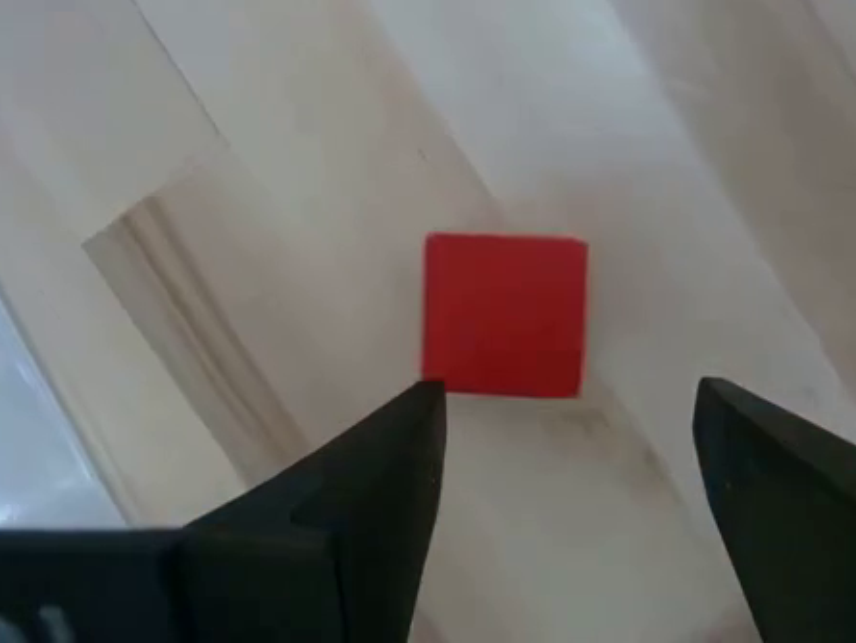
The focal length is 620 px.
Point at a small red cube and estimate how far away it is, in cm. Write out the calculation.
Location: (504, 316)
Edge pixels: (424, 313), (585, 317)
Span in pixels = √((585 - 424)² + (317 - 313)²) = 161 px
Actual span ≈ 2.9 cm
Depth = focal length · actual span / span in pixels = 620 · 2.9 / 161 = 11.2 cm
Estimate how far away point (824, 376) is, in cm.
13.6
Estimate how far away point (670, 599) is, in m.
0.145
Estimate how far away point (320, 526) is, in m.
0.058
